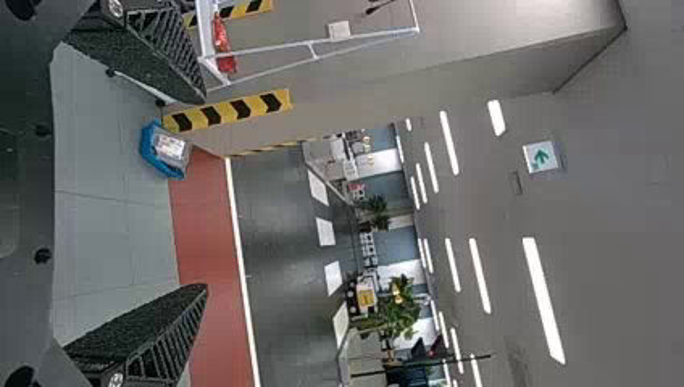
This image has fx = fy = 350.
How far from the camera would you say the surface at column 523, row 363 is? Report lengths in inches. Maybe 182.4 inches.
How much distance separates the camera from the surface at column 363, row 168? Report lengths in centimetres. 1296.3 centimetres from the camera.
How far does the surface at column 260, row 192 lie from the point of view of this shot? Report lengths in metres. Around 3.756 metres.
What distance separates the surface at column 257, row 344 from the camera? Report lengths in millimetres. I'd estimate 2901 millimetres.
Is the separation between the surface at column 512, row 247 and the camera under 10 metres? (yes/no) Yes
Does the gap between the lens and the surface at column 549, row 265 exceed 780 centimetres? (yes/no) No
